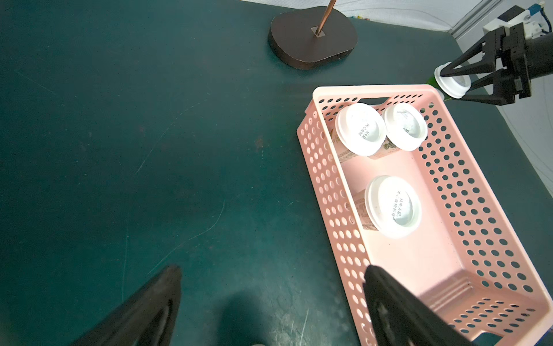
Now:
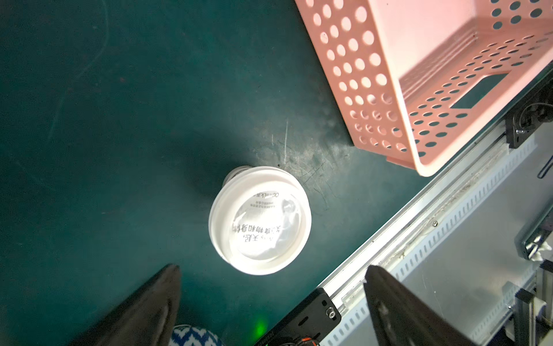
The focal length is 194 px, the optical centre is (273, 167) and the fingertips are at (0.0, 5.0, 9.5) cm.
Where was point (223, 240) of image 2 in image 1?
out of view
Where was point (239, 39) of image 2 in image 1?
[287, 241]
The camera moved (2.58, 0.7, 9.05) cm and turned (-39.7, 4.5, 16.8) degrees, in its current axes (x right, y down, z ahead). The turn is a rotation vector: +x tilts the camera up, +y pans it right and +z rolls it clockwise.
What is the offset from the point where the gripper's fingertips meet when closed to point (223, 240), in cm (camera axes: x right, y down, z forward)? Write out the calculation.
Same point in image 1: out of view, so can't triangulate
Depth by eye ≈ 12.0 cm
Right of the camera ≈ -3.1 cm
Down from the camera ≈ 4.2 cm
Offset = (right, down, depth) - fingertips = (-3.1, 4.2, 12.0) - (0.0, 5.0, 9.5) = (-3.1, -0.8, 2.5) cm
If I closed now, would that point be between the fingertips? no
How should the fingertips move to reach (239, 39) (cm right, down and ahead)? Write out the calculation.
Same point in image 1: (287, 241)
Lens distortion: small, but non-square pixels can throw off triangulation
Depth by eye ≈ 16.9 cm
Right of the camera ≈ -3.0 cm
Down from the camera ≈ -10.5 cm
Offset = (right, down, depth) - fingertips = (-3.0, -10.5, 16.9) - (0.0, 5.0, 9.5) = (-3.0, -15.5, 7.4) cm
If I closed now, would that point be between the fingertips? no
